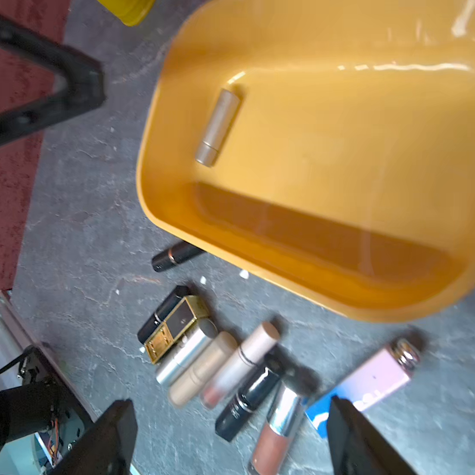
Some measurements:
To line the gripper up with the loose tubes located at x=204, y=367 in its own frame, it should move 2cm to the left and 11cm down.
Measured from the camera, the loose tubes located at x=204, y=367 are 26cm away.
